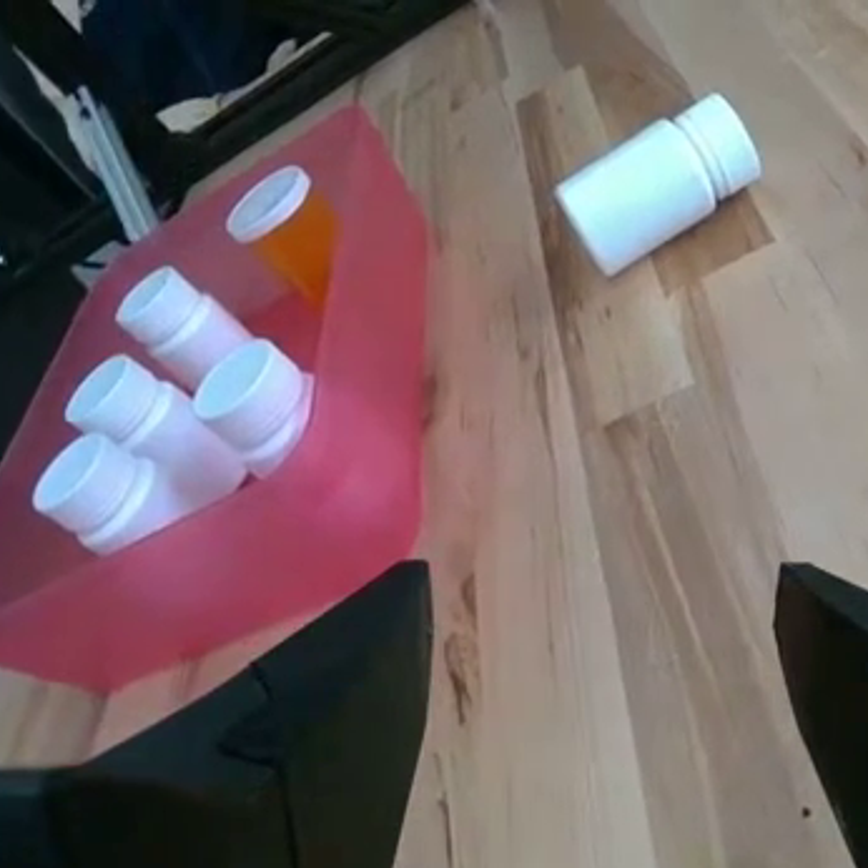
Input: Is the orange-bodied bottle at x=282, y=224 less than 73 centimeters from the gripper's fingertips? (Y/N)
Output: Y
